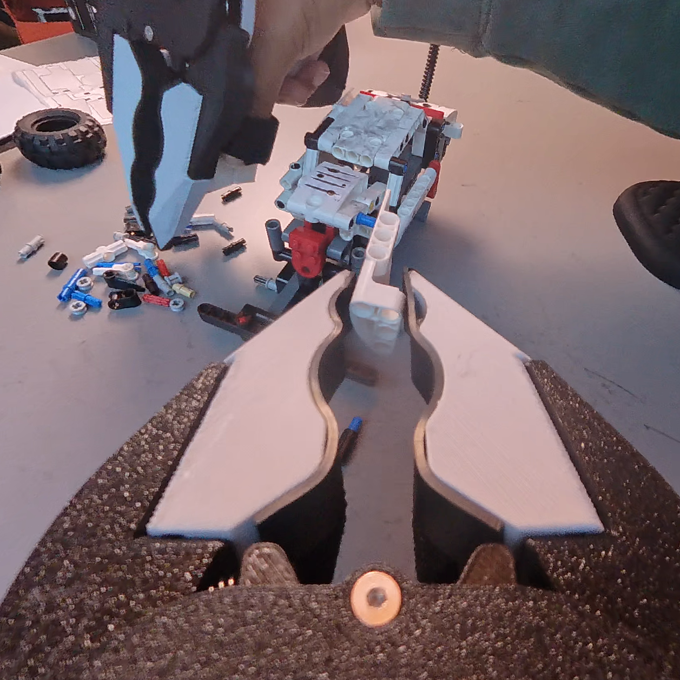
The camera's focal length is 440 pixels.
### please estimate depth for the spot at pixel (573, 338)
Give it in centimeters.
24.8

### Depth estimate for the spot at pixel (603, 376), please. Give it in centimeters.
23.2

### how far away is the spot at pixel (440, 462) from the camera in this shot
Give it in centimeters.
7.3

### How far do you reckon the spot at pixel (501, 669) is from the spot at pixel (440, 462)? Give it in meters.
0.031

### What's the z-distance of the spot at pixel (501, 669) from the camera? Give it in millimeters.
46

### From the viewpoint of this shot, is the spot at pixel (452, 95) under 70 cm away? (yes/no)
Yes.

